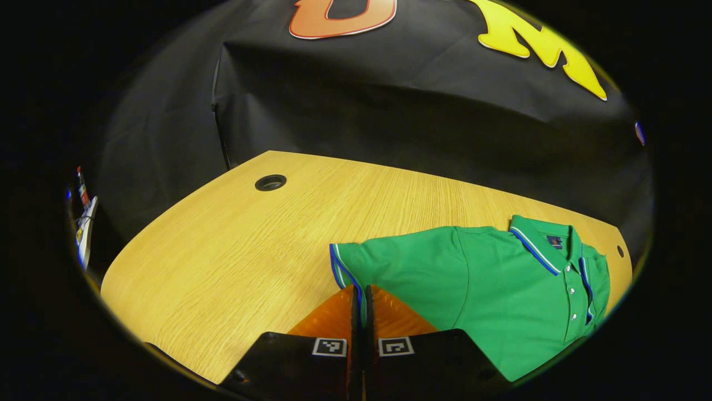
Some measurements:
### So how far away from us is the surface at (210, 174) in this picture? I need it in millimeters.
Maybe 459 mm.

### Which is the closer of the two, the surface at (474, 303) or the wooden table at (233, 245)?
The surface at (474, 303), by the look of it.

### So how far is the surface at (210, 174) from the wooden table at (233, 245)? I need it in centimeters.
It's about 49.9 cm.

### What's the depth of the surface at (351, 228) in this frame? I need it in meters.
Roughly 0.200 m from the viewpoint.

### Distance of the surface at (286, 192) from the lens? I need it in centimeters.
Depth: 25.4 cm.

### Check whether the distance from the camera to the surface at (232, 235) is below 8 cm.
no

